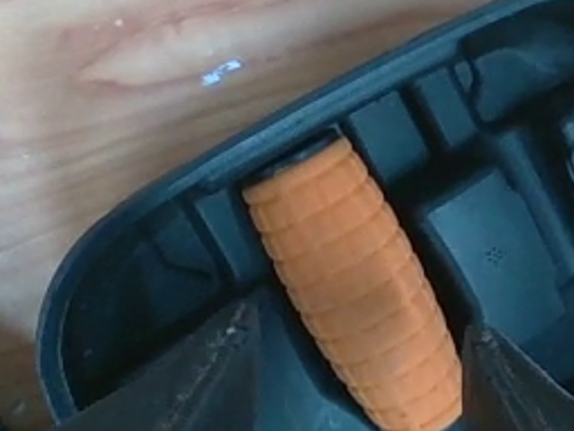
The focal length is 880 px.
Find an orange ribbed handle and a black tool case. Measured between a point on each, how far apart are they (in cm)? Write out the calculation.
Orange ribbed handle: pixel (344, 261), depth ≈ 16.9 cm
Black tool case: pixel (543, 149), depth ≈ 19.0 cm
Gap across the image ≈ 4.9 cm
Depth gap = 19.0 − 16.9 = 2.1 cm
Total distance = √(gap across the image² + depth gap²) = √(4.9² + 2.1²) = 5.3 cm
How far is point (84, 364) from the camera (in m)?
0.161
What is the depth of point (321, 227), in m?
0.168
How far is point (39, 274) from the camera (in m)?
0.178
